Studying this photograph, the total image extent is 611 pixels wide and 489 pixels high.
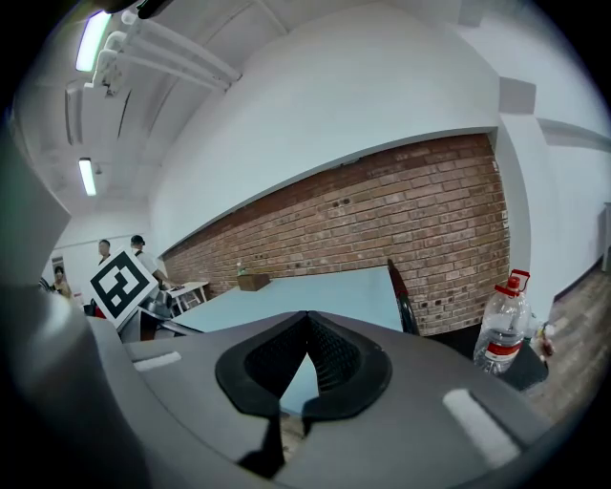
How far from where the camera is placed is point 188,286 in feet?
5.451

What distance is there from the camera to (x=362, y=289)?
2.007 feet

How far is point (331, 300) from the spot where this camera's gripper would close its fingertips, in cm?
54.6

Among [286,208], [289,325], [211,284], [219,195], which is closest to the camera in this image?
[289,325]

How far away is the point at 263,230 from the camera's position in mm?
1136

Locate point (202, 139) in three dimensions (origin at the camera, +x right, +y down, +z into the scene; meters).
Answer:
(-1.145, -1.120, 1.178)

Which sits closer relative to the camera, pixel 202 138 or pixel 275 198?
pixel 275 198

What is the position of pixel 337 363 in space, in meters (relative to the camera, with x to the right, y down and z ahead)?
(0.018, 0.072, 0.069)

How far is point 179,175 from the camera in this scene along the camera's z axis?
4.881 feet

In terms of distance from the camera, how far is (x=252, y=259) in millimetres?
1238

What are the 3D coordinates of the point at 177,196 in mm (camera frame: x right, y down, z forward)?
(-1841, -645, 1579)

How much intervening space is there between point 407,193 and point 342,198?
1.247 feet

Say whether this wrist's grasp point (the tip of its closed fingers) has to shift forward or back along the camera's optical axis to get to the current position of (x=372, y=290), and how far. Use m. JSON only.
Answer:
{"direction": "forward", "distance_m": 0.467}

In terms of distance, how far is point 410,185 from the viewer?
675 mm

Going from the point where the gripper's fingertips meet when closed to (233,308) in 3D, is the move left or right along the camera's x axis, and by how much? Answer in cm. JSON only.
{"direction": "left", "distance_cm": 41.6}

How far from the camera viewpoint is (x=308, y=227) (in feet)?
3.186

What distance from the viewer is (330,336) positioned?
0.257 ft

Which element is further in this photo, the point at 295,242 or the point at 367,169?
the point at 295,242

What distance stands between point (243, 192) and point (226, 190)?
0.736 feet

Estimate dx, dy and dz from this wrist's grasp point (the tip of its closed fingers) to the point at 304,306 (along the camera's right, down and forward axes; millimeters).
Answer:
(-7, 235, 506)

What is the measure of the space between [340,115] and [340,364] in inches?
38.42

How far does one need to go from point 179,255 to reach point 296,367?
306.6 centimetres

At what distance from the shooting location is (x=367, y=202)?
79.5 centimetres

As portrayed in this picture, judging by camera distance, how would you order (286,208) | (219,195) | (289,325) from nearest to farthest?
1. (289,325)
2. (286,208)
3. (219,195)

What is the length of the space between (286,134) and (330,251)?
2.664ft

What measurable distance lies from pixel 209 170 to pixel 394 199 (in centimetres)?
157.8

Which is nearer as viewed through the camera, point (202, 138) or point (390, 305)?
point (390, 305)
